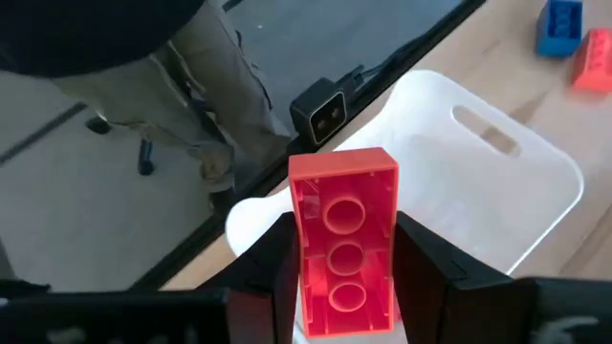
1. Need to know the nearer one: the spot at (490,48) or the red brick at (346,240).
The red brick at (346,240), it seems.
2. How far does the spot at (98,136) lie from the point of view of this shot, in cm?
145 cm from the camera.
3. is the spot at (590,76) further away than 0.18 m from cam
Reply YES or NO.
YES.
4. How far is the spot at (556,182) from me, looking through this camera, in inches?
8 in from the camera.
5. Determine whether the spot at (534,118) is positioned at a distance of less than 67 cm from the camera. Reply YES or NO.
YES.
